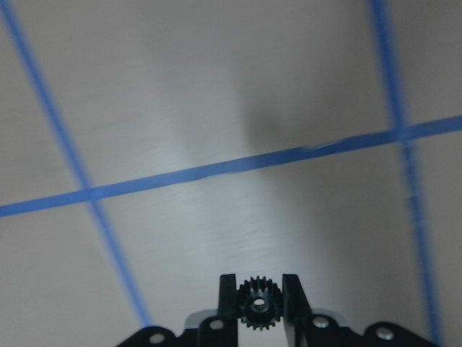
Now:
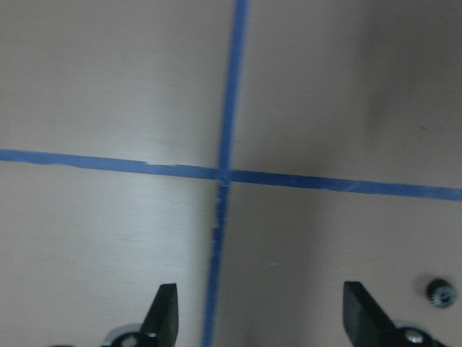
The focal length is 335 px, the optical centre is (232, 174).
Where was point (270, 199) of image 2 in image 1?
out of view
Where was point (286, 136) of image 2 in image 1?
out of view
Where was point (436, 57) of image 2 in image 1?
out of view
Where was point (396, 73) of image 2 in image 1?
out of view
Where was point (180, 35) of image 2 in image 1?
out of view
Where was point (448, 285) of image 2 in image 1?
out of view
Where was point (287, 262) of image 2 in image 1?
out of view
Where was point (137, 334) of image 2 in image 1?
on the gripper
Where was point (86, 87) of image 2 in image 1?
[265, 66]
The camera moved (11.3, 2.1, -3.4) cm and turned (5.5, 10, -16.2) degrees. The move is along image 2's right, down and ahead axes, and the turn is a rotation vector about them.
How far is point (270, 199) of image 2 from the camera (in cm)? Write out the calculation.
In image 1: out of view, so can't triangulate
Estimated depth ≈ 27.5 cm
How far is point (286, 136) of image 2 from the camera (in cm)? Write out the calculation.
In image 1: out of view, so can't triangulate
Estimated depth ≈ 26.4 cm
